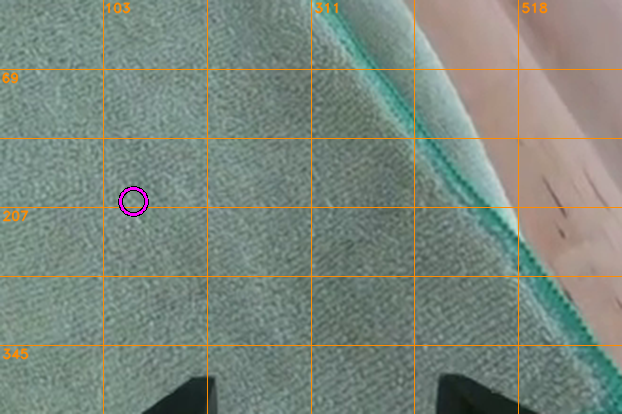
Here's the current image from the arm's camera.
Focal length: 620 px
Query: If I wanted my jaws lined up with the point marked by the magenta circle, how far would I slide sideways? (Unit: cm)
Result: 5.3 cm left.
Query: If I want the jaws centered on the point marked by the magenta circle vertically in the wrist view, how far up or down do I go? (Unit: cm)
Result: 1.8 cm up.
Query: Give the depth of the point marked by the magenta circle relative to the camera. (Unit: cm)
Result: Approximately 18.4 cm.
